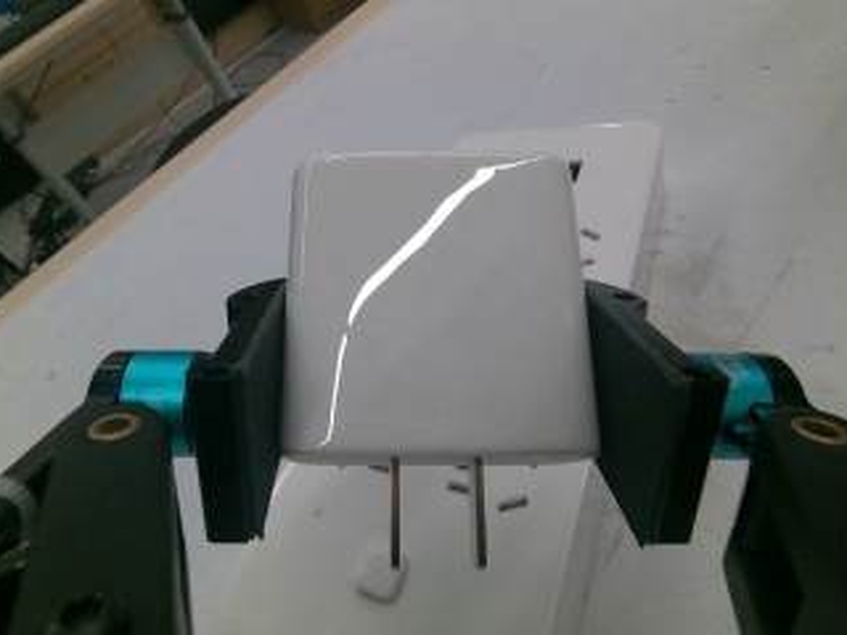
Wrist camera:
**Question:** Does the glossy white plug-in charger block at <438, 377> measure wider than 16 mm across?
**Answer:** Yes.

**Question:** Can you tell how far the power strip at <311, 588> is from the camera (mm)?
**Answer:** 147 mm.

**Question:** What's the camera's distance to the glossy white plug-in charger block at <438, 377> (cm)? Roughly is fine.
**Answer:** 7 cm.

